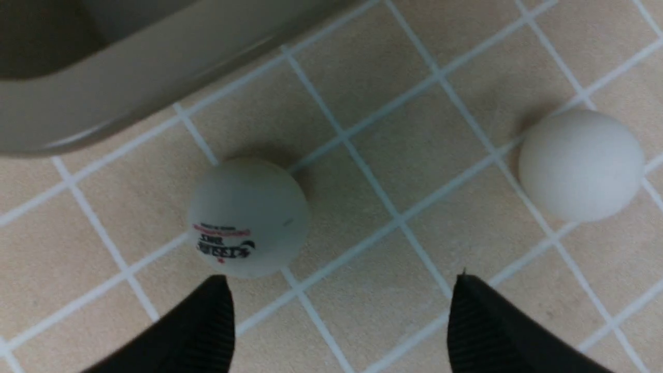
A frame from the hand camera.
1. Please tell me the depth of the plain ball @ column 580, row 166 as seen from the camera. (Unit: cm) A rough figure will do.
16 cm
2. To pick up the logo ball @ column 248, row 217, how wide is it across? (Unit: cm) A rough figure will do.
4 cm
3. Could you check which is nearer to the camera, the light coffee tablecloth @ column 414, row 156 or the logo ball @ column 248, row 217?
The logo ball
